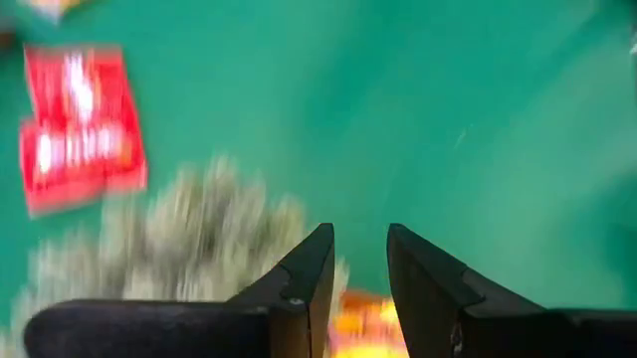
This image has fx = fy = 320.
Question: The spot at pixel (193, 169) or the spot at pixel (349, 97), which one's closer?
Answer: The spot at pixel (193, 169) sits closer.

Question: What is the Euclidean distance between the spot at pixel (349, 97) and the spot at pixel (413, 215)? Give it in mm.
Answer: The distance is about 138 mm.

Question: Is the spot at pixel (83, 121) nearer to the camera than the spot at pixel (603, 259), or the other way round?
Answer: Looks like the spot at pixel (83, 121).

Question: How far is the spot at pixel (274, 53) located from the spot at pixel (83, 121)? Give it in mm.
Answer: approx 188 mm

Question: Tell me the distance from the viewpoint to the spot at pixel (574, 293). Give it in mm.
Answer: 313 mm or so.

Question: Please compute the straight-line distance between the spot at pixel (603, 259) and the spot at pixel (193, 169). Give it in mm.
Answer: approx 420 mm

Question: The spot at pixel (413, 215) is how far from the camera? Give it in mm.
Answer: Roughly 308 mm.

